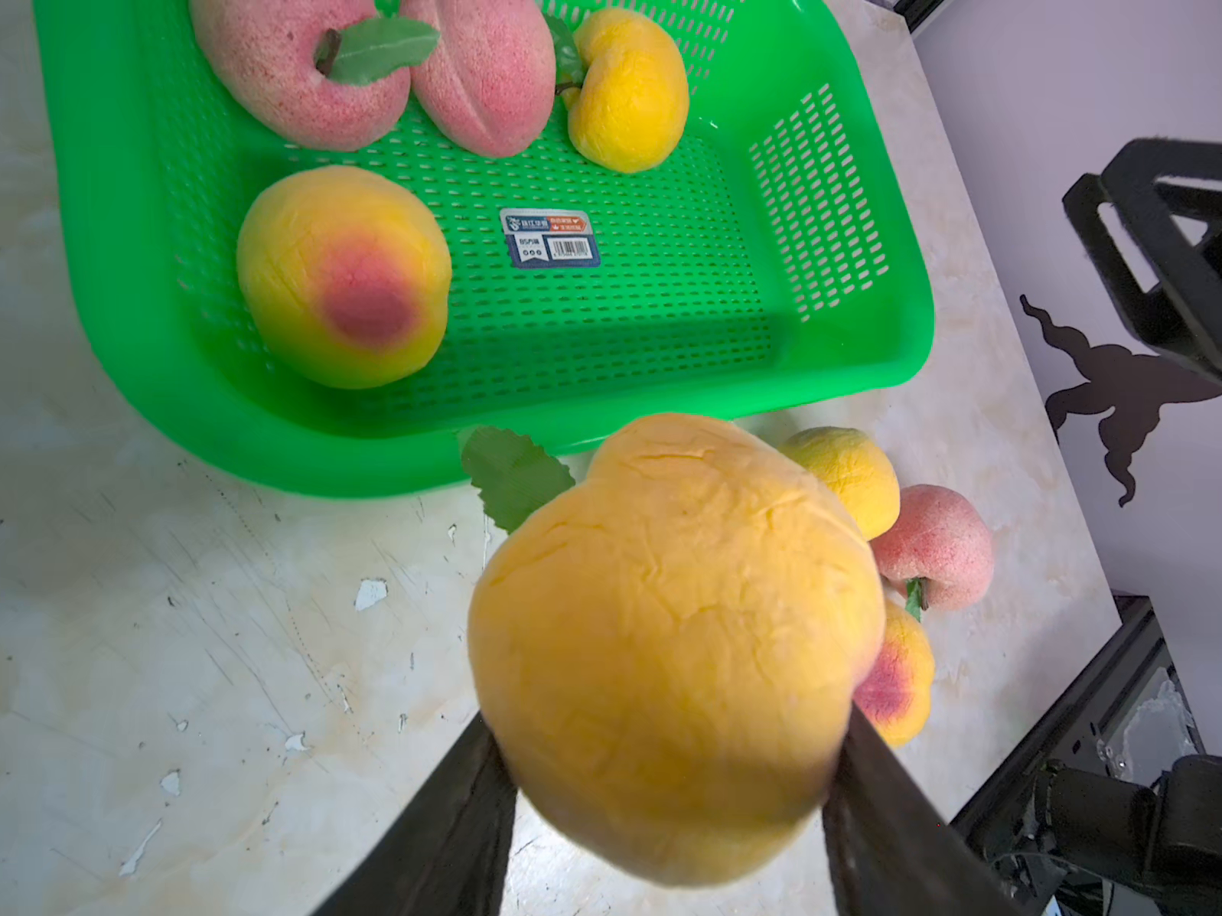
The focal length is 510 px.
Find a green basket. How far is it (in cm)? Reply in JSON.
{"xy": [364, 454], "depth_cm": 14.7}
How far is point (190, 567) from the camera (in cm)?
19.4
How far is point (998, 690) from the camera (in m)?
0.418
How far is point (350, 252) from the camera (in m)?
0.170
